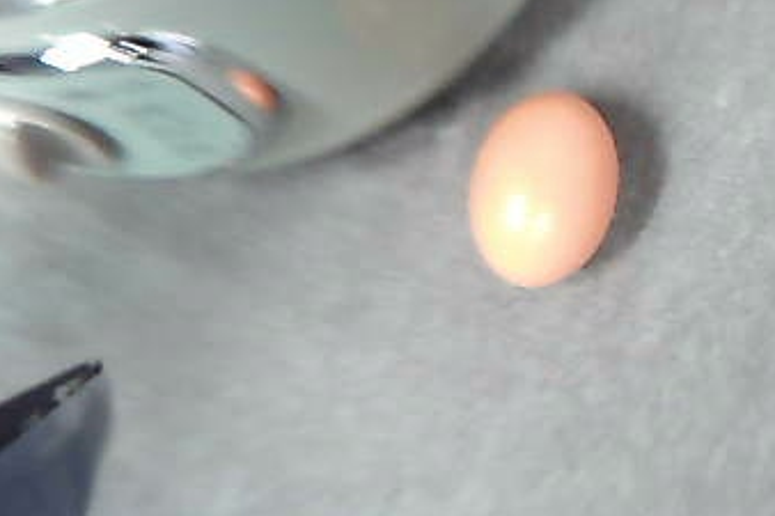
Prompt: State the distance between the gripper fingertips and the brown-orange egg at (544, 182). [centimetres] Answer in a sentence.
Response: Distance from the claw tips to the brown-orange egg at (544, 182) is estimated at 16.2 centimeters.

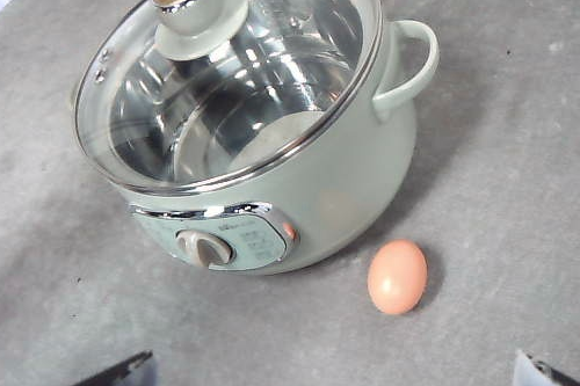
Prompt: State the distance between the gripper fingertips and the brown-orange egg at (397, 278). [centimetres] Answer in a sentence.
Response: Distance from the claw tips to the brown-orange egg at (397, 278) is estimated at 24.2 centimeters.

